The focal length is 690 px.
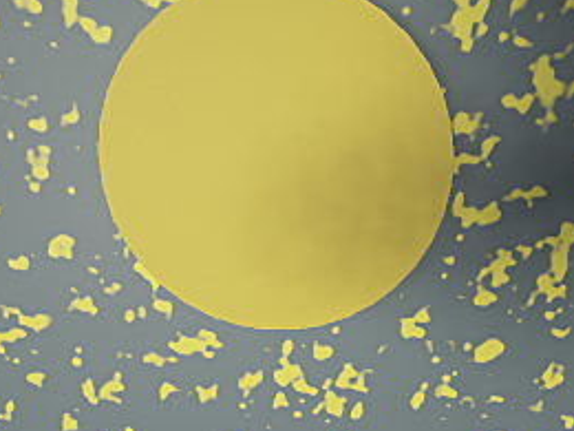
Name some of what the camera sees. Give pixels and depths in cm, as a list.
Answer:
- coaster (277,151): 20.7 cm

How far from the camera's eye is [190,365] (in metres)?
0.231

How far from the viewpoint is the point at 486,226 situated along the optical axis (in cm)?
21.4

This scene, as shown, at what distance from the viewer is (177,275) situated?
0.218m

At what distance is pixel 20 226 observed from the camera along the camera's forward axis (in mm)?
220

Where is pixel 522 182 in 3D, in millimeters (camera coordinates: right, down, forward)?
(72, -9, 210)

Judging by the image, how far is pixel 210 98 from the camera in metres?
0.204

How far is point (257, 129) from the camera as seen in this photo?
0.205 m

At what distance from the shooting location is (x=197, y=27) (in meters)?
0.199

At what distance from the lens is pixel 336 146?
206 millimetres
